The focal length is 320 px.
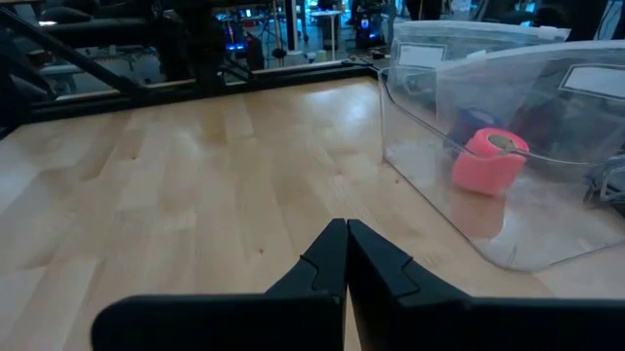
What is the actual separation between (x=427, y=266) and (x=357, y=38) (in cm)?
514.6

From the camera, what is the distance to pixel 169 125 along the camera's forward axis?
558 millimetres

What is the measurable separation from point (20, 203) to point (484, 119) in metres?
0.524

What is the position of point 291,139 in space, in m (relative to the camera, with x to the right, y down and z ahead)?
(-0.035, -0.056, 0.476)

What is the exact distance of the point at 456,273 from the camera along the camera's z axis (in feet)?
0.825

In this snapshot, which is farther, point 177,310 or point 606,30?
point 606,30

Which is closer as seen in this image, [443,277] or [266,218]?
[443,277]

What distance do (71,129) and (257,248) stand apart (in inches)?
19.93

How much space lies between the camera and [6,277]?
27.3cm

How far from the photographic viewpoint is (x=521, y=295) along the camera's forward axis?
0.759 ft

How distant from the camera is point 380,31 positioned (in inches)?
192.57

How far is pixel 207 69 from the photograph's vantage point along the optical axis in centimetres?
65.7

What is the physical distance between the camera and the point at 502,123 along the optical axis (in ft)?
0.998

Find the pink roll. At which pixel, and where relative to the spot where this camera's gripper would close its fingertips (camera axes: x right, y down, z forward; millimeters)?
[488, 160], offset (161, -35, 201)

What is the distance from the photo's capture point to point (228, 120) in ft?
1.840

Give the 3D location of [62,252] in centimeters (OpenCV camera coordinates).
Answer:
(-23.8, 7.1, 29.6)

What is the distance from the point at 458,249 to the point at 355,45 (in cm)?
511.9

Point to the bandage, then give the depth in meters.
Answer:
(467, 124), 0.316 meters

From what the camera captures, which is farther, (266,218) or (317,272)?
(266,218)
